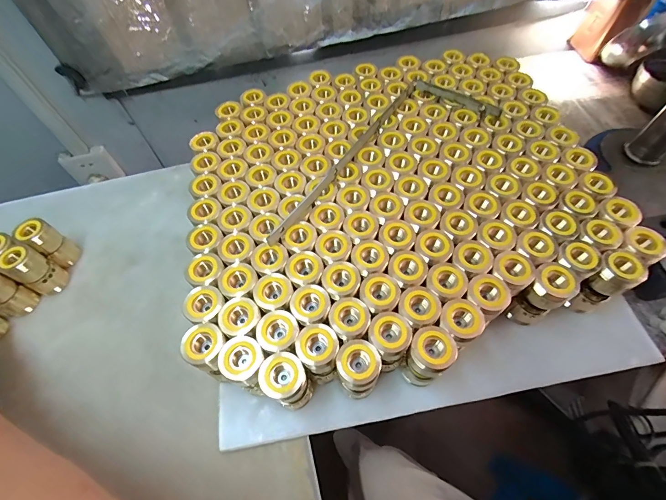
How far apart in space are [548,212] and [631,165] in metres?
0.216

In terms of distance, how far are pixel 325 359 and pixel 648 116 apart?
731 millimetres

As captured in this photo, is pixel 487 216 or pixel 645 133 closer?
pixel 487 216

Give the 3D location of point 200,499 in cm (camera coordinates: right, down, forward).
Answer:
(-13.1, 24.5, 33.1)

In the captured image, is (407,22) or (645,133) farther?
(407,22)

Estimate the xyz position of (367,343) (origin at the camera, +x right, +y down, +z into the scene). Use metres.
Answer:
(0.033, 0.088, 0.316)

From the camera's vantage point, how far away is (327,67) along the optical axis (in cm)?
65.2

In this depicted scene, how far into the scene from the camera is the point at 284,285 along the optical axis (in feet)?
1.164

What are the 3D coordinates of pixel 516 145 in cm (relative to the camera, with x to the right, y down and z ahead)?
(24.0, -13.6, 44.1)

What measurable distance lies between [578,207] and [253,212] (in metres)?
0.380

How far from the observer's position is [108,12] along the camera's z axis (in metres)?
0.507

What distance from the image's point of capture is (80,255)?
0.507m

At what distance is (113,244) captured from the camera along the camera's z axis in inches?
20.05

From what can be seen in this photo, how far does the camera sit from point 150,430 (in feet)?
1.175

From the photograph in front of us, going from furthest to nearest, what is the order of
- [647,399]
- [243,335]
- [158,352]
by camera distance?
[647,399] → [158,352] → [243,335]

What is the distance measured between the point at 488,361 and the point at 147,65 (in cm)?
69.5

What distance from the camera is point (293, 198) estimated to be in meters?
0.411

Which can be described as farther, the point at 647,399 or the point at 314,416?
the point at 647,399

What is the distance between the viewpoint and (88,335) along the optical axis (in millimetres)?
433

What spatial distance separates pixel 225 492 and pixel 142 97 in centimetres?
64.8

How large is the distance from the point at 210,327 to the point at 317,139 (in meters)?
0.284

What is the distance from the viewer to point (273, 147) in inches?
18.43

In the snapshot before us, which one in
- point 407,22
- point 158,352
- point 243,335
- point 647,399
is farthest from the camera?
point 407,22
